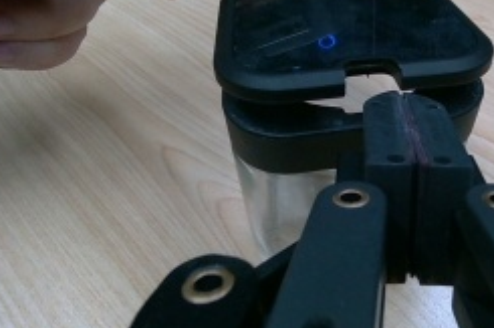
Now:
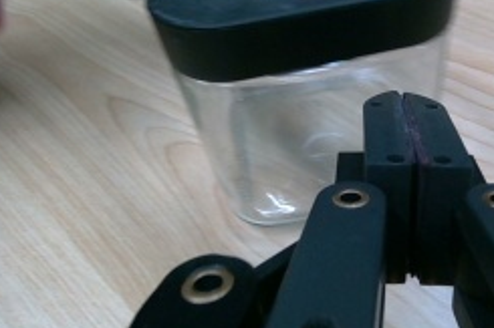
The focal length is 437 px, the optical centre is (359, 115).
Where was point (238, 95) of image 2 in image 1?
[305, 180]
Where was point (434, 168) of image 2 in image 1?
on the gripper
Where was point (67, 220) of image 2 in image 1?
[129, 268]
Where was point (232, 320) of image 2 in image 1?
on the gripper
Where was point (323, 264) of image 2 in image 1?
on the gripper
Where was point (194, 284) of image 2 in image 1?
on the gripper
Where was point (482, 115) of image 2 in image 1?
out of view
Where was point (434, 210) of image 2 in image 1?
on the gripper
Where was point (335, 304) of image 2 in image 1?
on the gripper
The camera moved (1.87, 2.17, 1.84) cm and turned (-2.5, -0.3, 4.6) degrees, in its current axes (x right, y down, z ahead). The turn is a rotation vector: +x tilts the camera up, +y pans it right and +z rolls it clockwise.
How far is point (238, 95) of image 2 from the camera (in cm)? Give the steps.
Match in image 1: (305, 180)
Lens distortion: small
Corrected for the turn = (305, 180) rotated by (2.5, 0.3, -4.6) degrees = (312, 165)
Parallax in x = 312 - 238 = 74 px
Pixels from centre = 312 - 359 = -47 px
Depth = (focal length * move right - pixels from centre * move ahead) / parallax = (437 * 1.87 - (-47) * 1.84) / 74 = (817.19 - (-86.48)) / 74 = 903.67 / 74 = 12.2 cm
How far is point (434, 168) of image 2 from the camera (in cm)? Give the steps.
Match in image 1: it moves with the camera, so can't triangulate
Depth: about 7.6 cm
